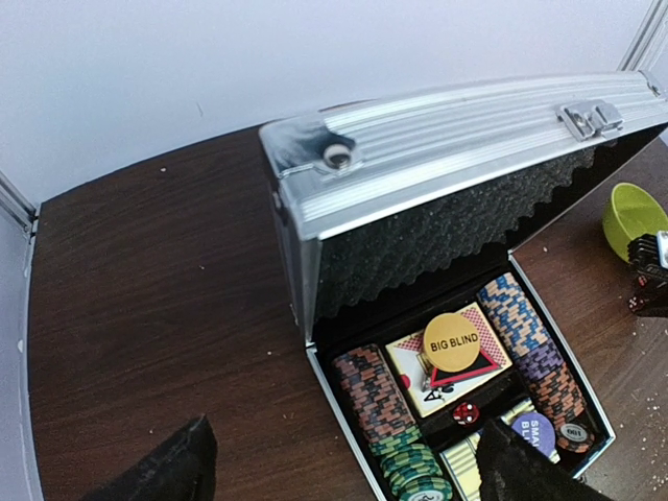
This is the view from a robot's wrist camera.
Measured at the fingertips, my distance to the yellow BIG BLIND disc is 19 cm.
